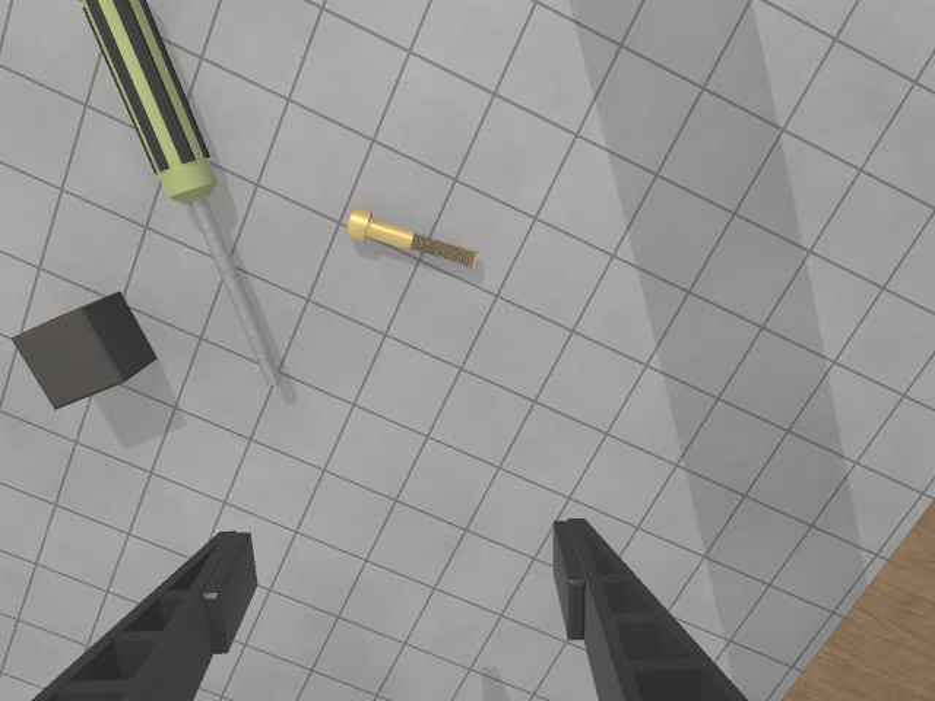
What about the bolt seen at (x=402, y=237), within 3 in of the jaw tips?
no
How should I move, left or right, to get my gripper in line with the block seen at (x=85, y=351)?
left
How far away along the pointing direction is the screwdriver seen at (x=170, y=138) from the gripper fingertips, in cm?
10.6 cm
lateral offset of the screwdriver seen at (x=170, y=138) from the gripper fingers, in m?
left by 0.069 m
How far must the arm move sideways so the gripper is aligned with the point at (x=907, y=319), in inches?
right by 5.8 in
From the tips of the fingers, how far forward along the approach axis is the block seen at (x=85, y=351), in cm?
9.9 cm
